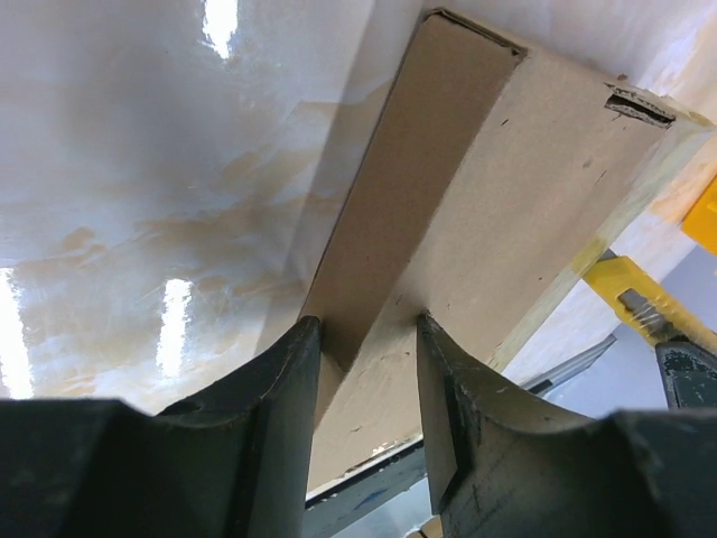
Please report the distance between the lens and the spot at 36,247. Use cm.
8.9 cm.
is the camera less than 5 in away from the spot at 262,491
Yes.
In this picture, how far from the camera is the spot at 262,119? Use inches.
3.9 in.
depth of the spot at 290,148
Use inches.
4.2 in.
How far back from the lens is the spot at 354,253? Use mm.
131 mm.
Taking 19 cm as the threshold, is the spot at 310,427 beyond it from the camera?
No.
